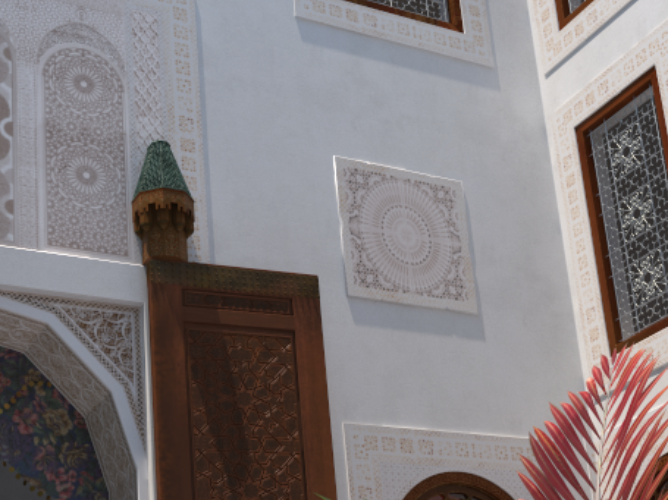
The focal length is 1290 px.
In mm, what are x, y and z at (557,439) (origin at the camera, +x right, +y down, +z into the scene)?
(649, 548, 3682)

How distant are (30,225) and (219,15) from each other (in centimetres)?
117

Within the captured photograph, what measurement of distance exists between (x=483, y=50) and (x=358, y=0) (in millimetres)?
574

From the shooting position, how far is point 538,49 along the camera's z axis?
5.49 meters

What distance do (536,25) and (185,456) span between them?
2610 mm

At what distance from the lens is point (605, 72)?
5.05 meters

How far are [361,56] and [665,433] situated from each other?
5.95 ft

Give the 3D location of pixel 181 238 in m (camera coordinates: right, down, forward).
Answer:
(-0.48, -0.03, 4.16)

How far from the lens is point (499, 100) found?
5.28 metres

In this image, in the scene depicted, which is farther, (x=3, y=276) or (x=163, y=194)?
(x=163, y=194)

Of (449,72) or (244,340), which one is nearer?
(244,340)

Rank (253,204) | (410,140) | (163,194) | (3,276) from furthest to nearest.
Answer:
(410,140) → (253,204) → (163,194) → (3,276)

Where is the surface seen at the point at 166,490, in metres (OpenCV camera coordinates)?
(-0.50, 0.71, 3.78)

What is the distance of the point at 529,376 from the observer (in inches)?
187

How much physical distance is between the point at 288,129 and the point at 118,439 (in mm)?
1347

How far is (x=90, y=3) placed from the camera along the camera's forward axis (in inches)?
177

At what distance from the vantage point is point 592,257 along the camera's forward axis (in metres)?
4.94

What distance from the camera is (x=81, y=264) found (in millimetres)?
4034

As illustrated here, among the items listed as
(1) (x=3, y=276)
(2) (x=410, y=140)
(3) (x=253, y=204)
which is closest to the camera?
(1) (x=3, y=276)

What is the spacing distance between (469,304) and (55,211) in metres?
1.55

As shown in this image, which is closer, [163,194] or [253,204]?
[163,194]

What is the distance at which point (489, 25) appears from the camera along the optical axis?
5427 millimetres

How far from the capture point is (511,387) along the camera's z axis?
4.69 metres
